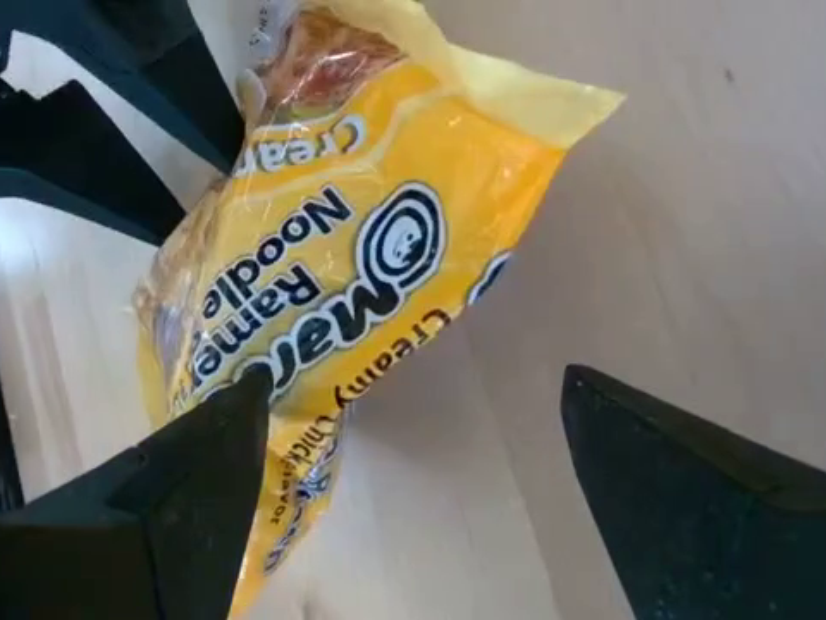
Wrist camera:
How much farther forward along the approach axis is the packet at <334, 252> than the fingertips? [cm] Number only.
1.3

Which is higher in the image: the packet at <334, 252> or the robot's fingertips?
the packet at <334, 252>

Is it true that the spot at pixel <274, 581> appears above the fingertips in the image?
no

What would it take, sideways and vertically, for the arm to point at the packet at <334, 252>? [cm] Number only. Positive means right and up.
[-1.5, 2.7]

